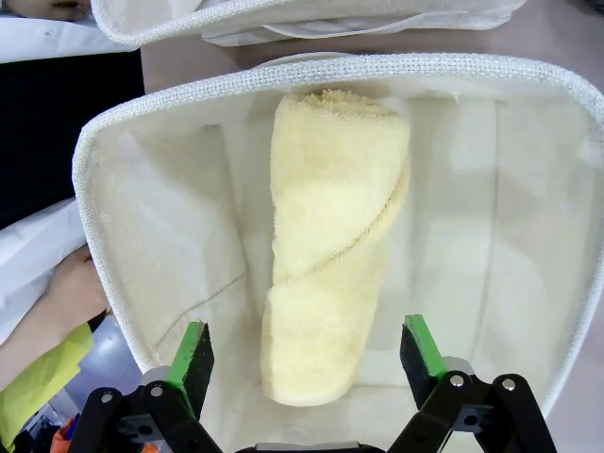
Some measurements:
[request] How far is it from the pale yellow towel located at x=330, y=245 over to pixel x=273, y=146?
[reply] 6.1 cm
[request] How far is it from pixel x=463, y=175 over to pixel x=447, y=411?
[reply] 17.7 cm
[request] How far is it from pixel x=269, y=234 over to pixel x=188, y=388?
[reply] 17.2 cm
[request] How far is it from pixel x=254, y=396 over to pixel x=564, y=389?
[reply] 33.9 cm
